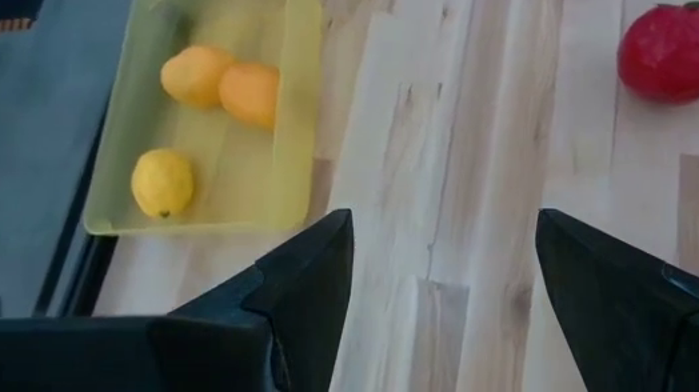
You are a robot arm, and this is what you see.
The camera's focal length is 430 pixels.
What is the depth of the yellow lemon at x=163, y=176 relative to the tomato at x=675, y=47, as seen from the camera: farther or closer?
Answer: farther
is the yellow lemon left or right of the tomato at x=675, y=47 in this picture?
Answer: left
What vertical direction in the picture is the yellow lemon from the tomato at x=675, y=47, up or down?
Answer: down
